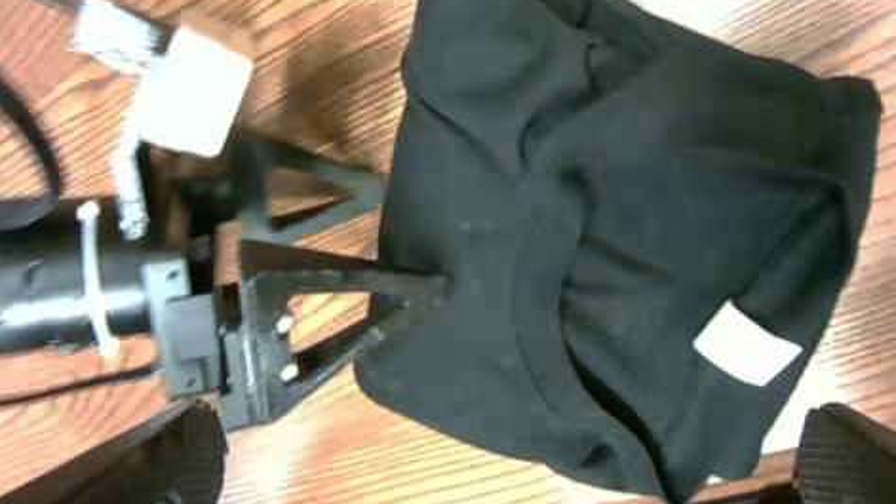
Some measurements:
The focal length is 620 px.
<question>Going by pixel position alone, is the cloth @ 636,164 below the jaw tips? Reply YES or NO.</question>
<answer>NO</answer>
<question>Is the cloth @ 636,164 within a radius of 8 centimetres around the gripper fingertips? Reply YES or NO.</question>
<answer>NO</answer>
